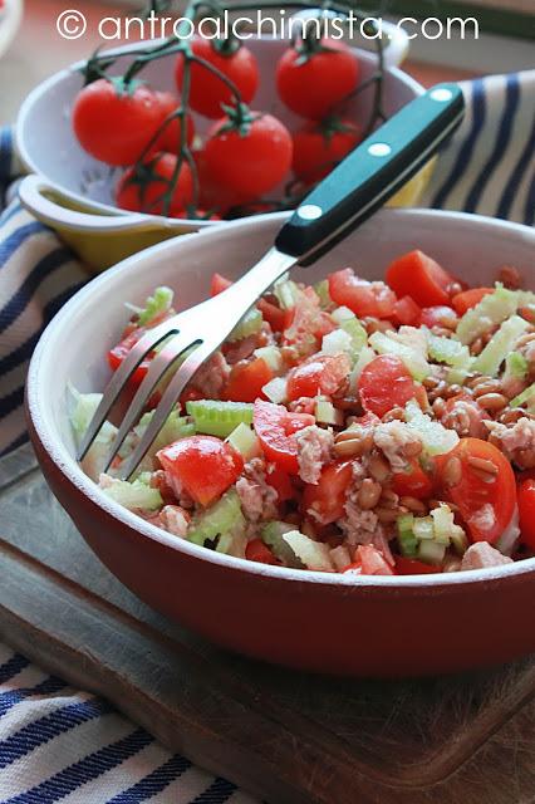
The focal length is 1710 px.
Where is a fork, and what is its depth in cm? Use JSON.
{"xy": [284, 254], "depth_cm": 64.0}
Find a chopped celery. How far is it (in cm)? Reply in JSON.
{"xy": [219, 416], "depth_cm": 58.4}
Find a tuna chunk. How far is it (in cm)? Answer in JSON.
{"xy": [256, 493], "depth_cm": 55.5}
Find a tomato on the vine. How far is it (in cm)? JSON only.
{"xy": [117, 119], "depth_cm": 72.6}
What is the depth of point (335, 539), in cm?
55.3
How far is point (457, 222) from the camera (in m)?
0.664
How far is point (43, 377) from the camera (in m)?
0.588
